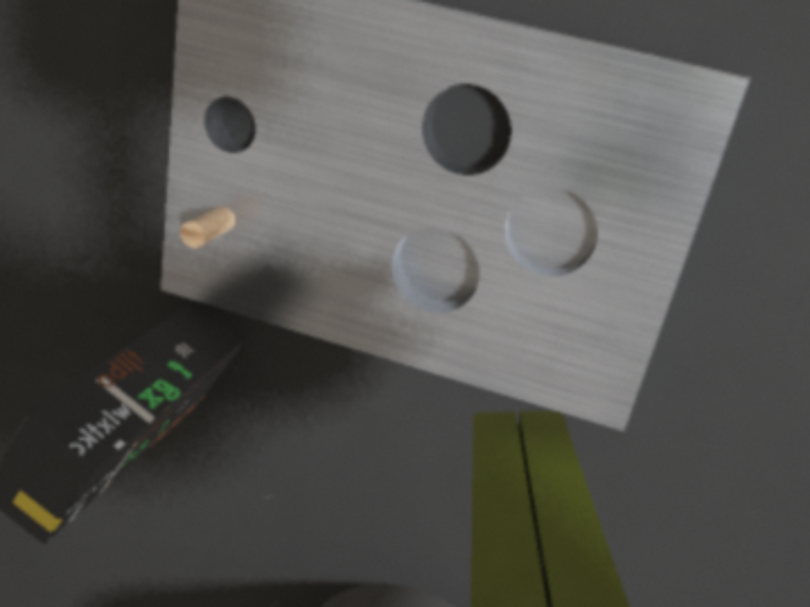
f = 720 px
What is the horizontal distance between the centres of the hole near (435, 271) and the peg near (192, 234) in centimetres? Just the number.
6
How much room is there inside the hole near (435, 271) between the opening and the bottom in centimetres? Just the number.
1
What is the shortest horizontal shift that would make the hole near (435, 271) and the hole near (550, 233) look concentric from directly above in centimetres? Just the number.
3
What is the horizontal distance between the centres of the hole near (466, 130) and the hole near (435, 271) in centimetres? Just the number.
4
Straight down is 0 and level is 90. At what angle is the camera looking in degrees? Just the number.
28
